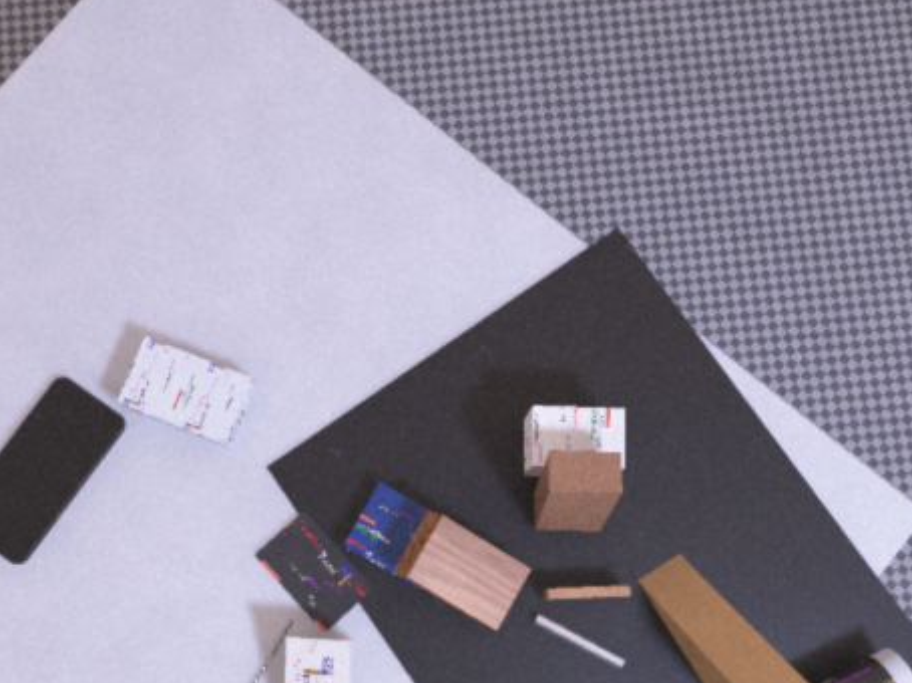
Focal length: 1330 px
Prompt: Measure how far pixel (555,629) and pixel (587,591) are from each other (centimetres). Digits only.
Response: 4

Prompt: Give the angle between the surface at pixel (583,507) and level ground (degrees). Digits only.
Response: 79

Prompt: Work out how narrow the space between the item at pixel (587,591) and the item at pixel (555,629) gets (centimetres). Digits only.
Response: 1

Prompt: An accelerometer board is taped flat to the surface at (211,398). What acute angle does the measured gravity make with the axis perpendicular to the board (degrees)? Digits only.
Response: 0

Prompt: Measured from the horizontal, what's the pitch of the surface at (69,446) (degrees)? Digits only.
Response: 0

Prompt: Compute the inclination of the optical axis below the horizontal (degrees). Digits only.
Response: 78

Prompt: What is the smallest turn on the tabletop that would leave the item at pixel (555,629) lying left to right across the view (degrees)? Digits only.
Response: 28

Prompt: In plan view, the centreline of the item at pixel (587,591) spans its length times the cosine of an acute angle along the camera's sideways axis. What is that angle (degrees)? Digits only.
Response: 3

